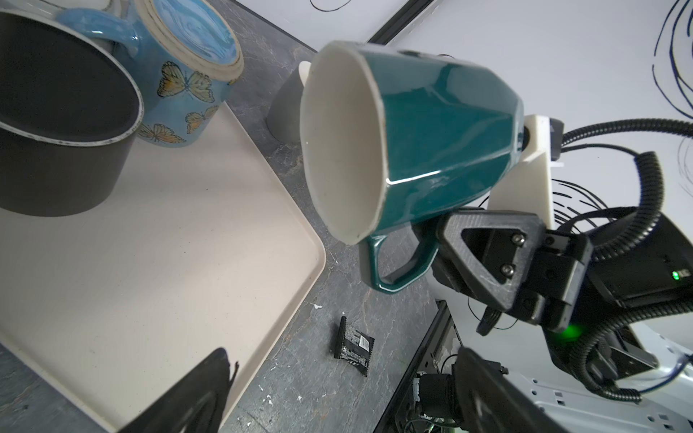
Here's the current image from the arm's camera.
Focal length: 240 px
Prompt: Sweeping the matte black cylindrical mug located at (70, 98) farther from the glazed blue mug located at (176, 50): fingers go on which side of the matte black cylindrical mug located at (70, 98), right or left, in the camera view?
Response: Right

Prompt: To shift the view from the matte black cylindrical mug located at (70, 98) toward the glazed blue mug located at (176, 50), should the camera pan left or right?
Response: Right

